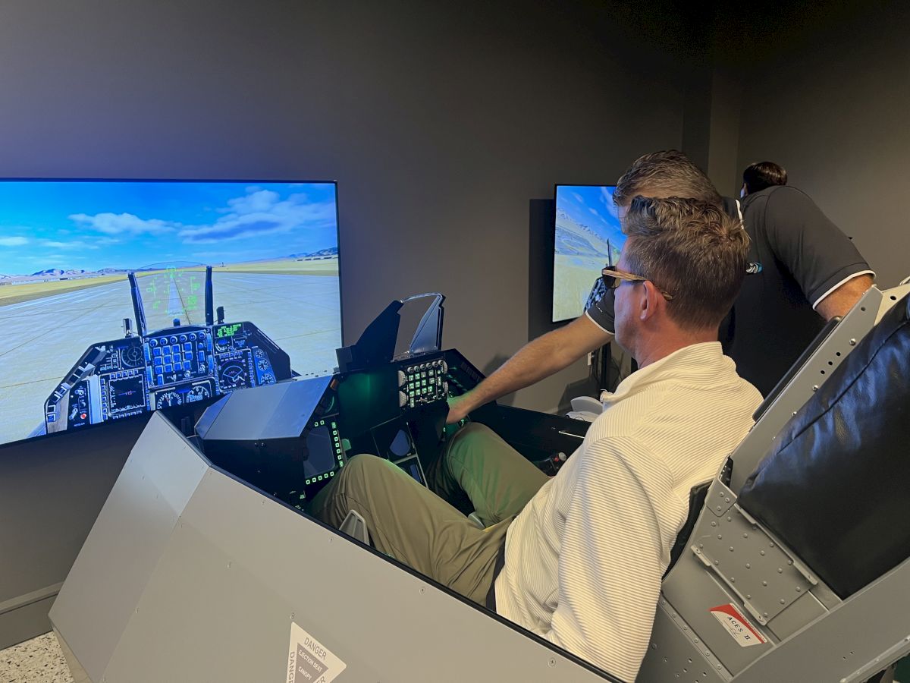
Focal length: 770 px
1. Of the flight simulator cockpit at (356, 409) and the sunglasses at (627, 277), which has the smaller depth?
The sunglasses.
